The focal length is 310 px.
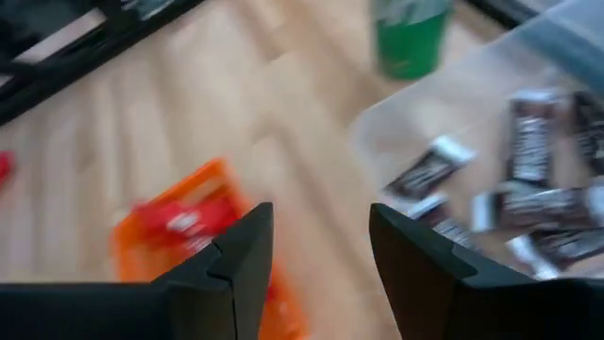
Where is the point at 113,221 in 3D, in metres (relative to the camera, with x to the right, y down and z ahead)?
(-0.203, 0.057, 0.331)

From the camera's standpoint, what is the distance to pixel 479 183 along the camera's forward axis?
234 millimetres

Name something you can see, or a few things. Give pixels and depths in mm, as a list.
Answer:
- green can [407,38]: 245 mm

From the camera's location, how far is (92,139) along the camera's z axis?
1.329 feet

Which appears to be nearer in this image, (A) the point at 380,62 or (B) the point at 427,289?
(B) the point at 427,289

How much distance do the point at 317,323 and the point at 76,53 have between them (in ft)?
1.752

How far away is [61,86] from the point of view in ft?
1.576

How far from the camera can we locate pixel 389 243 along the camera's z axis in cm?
8.9

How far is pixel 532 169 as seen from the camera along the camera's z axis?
8.49 inches

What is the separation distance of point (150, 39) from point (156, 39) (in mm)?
12

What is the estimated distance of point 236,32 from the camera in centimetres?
41.4

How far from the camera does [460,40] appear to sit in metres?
0.298

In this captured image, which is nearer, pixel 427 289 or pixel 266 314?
pixel 427 289

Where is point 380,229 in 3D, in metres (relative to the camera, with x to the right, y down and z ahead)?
(0.025, 0.019, 0.096)

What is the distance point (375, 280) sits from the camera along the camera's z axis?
229 mm

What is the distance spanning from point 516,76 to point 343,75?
6.19 inches

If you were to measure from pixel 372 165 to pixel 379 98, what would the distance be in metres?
0.072
